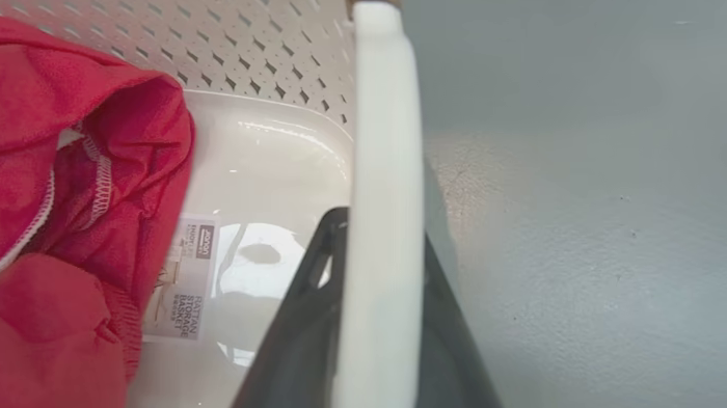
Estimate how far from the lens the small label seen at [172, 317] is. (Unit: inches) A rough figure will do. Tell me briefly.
Maybe 9 inches.

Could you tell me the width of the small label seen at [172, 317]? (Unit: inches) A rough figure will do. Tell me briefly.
Looks like 1 inch.

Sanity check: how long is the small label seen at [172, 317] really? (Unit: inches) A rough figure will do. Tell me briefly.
Roughly 2 inches at its longest.

